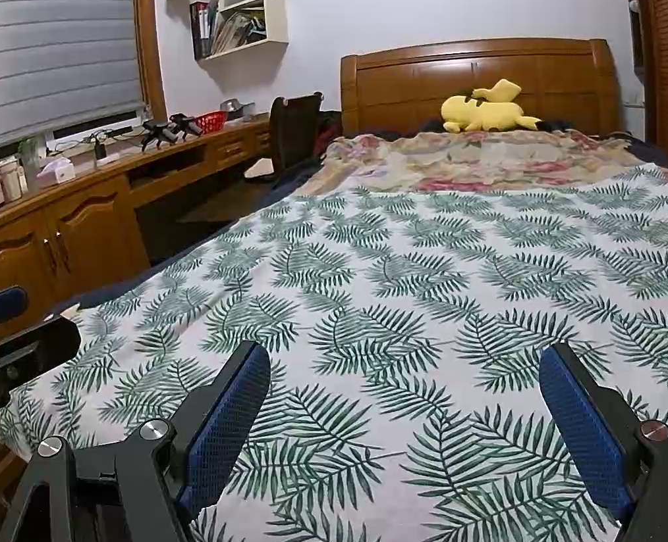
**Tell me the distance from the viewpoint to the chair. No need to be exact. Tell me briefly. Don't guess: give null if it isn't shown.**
I'd say 1.7 metres.

